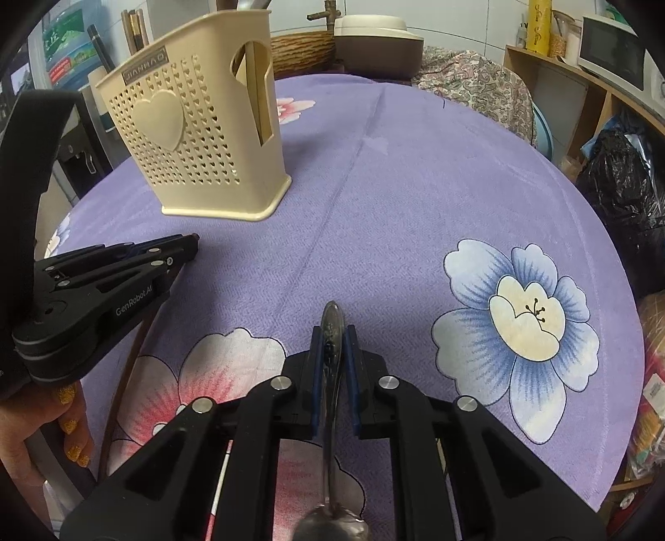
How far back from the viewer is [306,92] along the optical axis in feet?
1.32

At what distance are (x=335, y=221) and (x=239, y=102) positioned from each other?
0.11 m

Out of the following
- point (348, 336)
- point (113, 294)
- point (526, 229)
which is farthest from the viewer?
point (526, 229)

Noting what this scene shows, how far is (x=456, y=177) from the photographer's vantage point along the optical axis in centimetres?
21.1

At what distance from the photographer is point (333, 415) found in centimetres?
10.7

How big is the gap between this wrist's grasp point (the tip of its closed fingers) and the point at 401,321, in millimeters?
37

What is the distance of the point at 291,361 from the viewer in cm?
9.4

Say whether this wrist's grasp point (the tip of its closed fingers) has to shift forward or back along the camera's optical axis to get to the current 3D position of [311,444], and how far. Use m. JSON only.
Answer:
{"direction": "back", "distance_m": 0.030}

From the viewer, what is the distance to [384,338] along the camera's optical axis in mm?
130

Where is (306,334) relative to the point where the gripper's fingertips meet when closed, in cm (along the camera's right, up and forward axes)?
(-1.5, 0.1, 0.5)

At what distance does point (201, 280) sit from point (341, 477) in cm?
14.8

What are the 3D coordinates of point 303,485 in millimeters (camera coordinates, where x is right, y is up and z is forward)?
(-14, -100, 87)

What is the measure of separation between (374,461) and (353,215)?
0.16 m

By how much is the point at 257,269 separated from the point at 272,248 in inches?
0.75

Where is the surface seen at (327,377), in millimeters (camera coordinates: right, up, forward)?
(-3, -51, 114)

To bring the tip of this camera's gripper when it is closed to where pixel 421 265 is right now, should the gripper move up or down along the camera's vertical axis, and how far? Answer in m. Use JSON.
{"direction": "up", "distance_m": 0.039}

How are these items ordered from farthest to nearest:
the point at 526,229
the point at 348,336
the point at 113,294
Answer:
the point at 526,229 → the point at 348,336 → the point at 113,294

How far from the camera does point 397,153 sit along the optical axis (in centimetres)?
23.8

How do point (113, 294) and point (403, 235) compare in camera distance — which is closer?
point (113, 294)

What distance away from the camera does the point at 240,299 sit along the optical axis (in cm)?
15.0

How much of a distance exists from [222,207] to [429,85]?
2.099 ft

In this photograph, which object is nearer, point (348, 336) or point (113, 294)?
point (113, 294)

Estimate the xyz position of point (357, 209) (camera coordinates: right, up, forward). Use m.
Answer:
(0.018, 0.045, 0.190)

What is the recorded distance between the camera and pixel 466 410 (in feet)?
0.20

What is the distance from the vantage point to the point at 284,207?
197mm

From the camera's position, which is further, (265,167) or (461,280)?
(265,167)

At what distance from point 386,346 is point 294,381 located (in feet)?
0.20
